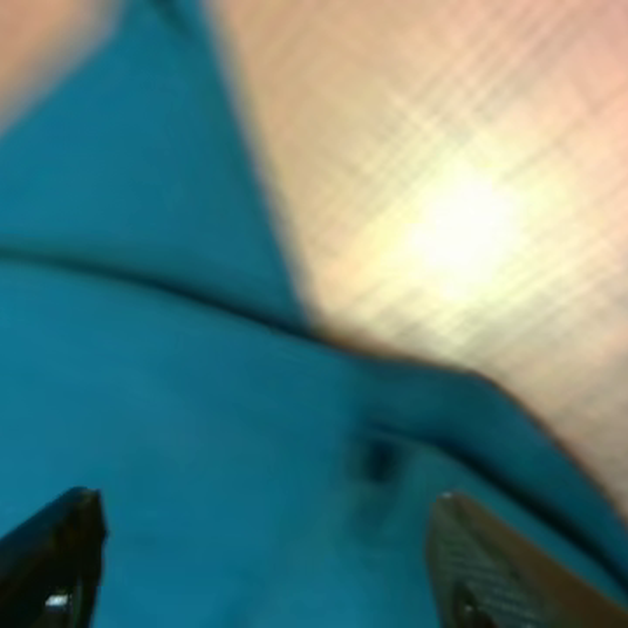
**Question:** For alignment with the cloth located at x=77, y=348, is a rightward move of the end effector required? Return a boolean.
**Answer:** False

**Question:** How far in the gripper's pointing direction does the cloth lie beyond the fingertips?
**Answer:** Approximately 0.150 m.

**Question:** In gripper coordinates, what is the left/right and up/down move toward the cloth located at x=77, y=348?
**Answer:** Left: 0.084 m and down: 0.048 m.

